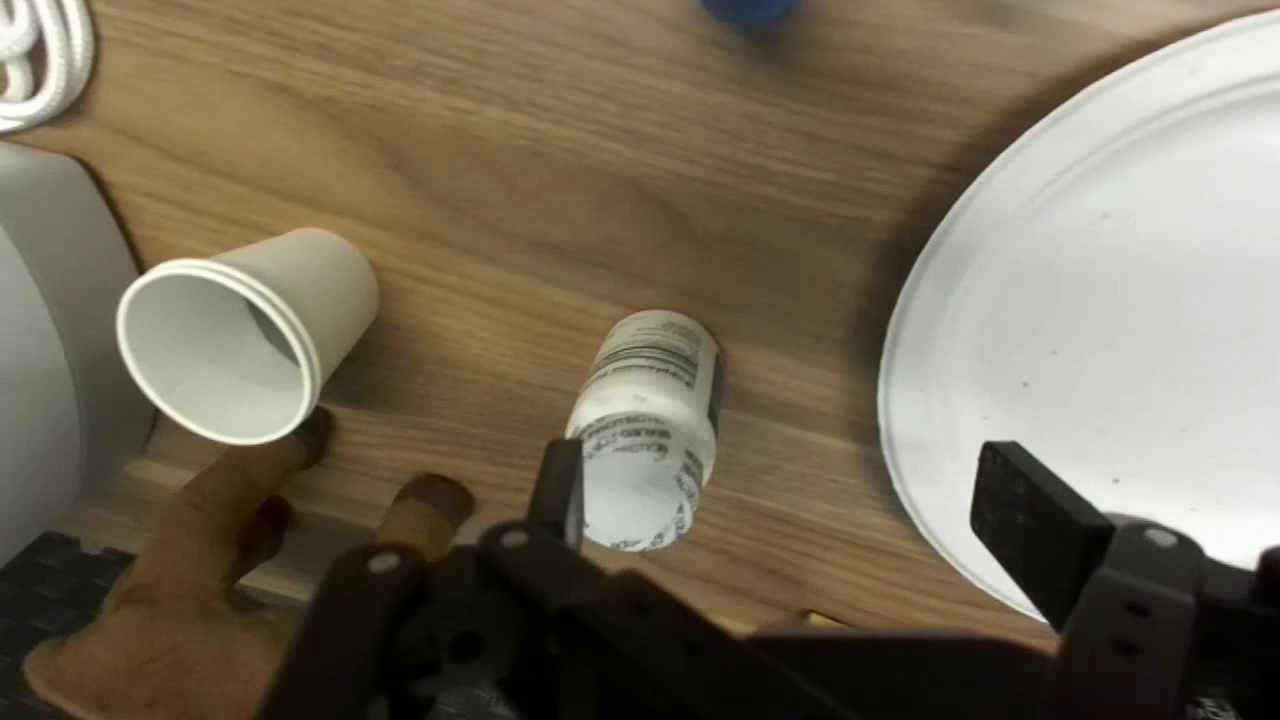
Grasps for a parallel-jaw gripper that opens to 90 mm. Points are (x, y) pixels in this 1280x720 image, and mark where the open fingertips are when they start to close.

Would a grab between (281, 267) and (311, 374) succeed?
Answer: No

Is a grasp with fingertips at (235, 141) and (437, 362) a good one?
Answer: No

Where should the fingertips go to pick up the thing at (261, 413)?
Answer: [[183, 217], [351, 416]]

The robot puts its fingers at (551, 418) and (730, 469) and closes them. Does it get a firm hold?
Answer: Yes

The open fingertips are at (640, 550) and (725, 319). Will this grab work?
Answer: Yes

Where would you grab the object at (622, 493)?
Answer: [[541, 399], [750, 454]]

